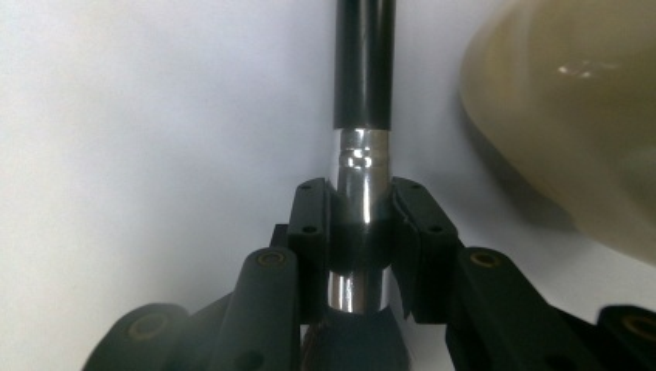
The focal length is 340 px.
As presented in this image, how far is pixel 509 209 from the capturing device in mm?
111

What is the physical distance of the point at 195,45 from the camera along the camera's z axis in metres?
0.105

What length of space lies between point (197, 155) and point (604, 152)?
0.105 m

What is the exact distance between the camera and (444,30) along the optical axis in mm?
103

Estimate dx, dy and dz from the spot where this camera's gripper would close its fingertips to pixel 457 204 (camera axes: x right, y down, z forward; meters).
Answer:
(0.034, 0.000, -0.002)

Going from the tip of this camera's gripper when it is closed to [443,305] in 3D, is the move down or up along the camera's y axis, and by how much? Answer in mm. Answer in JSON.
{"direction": "down", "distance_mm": 20}

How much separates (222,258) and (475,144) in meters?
0.092

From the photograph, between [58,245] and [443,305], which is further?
[58,245]

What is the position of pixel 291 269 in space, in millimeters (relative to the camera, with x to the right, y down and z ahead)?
(-7, 16, 64)

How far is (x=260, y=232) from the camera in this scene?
4.45 inches

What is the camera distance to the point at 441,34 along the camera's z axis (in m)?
0.103

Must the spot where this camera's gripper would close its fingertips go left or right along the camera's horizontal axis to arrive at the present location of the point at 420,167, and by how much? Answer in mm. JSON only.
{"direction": "right", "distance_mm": 21}

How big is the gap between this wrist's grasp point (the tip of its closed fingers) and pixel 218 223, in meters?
0.046

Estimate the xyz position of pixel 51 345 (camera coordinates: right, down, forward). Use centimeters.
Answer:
(-9.9, 5.8, 12.0)

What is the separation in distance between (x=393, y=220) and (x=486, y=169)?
4.8 centimetres

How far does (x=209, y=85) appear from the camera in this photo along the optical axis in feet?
0.349

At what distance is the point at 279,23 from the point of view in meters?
0.103

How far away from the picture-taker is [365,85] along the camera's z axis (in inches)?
2.97

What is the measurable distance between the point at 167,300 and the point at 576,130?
0.127 meters

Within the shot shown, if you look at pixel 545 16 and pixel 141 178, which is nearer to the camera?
pixel 545 16

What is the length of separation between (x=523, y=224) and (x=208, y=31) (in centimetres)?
12.0

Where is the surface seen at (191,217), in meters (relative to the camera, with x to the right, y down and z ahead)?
(-0.046, 0.011, 0.113)

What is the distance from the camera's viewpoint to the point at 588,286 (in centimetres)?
11.4

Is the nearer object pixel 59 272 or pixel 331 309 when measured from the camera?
pixel 331 309

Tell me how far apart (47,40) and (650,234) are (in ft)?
0.559
